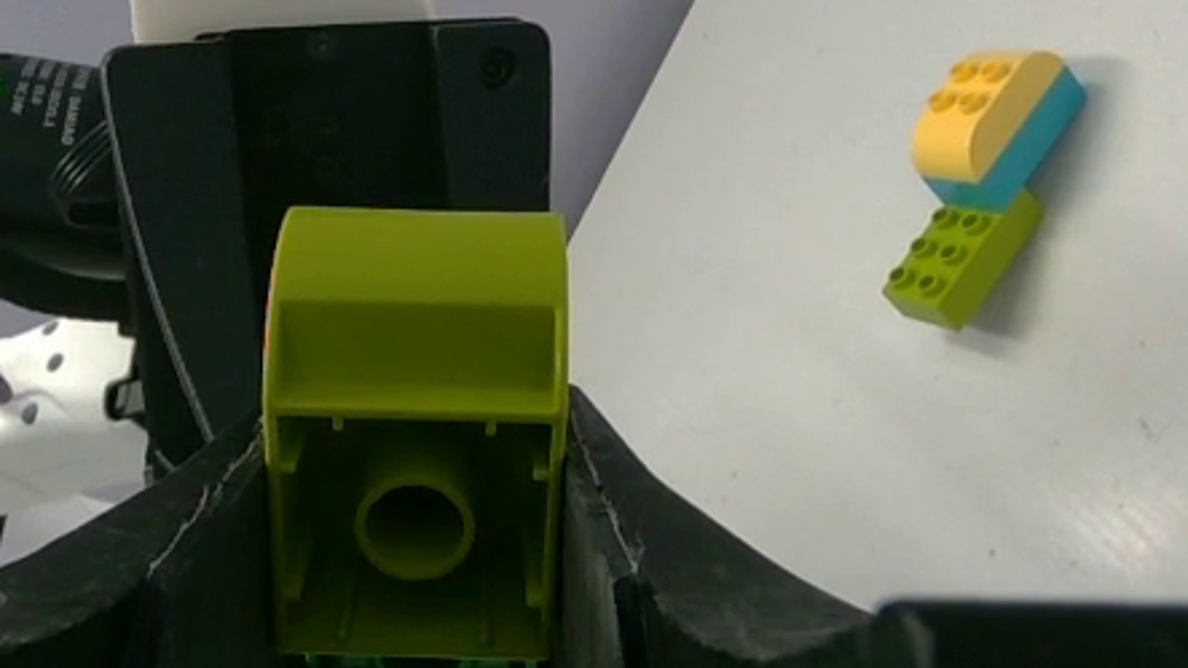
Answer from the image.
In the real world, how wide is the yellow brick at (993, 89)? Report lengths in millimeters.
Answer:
36 mm
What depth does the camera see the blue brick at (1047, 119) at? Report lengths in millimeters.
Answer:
427 mm
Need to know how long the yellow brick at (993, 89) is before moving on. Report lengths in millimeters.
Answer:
61 mm
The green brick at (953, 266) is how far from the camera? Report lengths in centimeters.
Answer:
43.2 cm
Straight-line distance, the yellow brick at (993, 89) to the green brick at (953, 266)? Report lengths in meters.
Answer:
0.073 m
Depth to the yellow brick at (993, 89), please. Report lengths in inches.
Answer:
16.5 in
